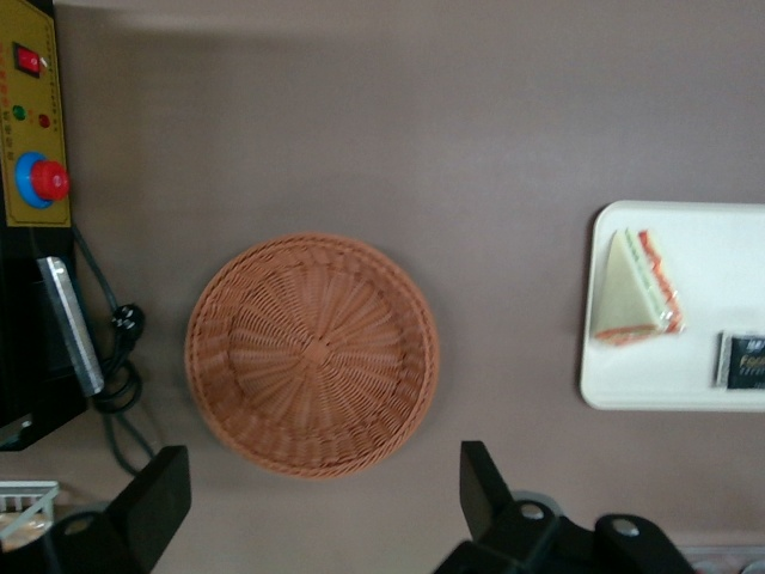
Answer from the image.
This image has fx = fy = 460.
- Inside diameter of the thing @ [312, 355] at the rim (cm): 27.4
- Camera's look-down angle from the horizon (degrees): 83
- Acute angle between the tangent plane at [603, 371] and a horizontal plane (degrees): 1
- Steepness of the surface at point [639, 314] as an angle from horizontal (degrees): 84
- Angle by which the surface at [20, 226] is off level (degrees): 89
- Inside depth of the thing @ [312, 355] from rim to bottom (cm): 4.5
